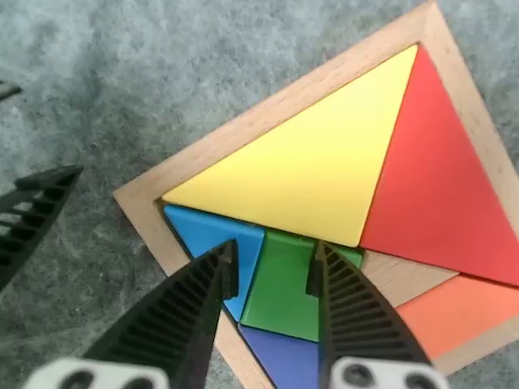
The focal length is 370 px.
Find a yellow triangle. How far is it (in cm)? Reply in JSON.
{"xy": [305, 178], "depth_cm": 12.4}
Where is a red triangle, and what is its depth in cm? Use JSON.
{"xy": [436, 214], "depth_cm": 12.6}
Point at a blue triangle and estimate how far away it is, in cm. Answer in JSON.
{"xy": [203, 231], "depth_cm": 12.7}
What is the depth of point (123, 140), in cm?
13.1
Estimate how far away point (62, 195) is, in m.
0.101
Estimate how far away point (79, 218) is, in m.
0.135
